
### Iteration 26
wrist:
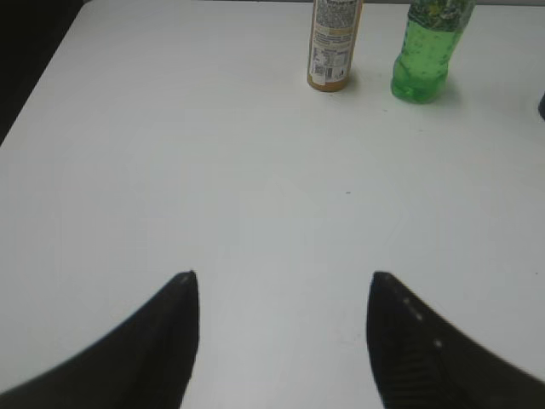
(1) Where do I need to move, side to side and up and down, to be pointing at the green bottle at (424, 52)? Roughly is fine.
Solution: 156 mm right, 55 mm up
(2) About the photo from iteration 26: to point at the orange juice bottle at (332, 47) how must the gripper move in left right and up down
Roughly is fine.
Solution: 59 mm right, 60 mm up

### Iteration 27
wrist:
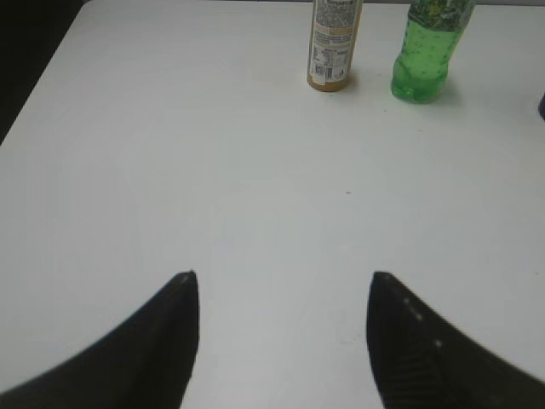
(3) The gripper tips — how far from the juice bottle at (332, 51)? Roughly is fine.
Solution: ~404 mm
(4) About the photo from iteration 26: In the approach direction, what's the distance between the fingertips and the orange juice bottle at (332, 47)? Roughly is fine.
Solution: ~393 mm
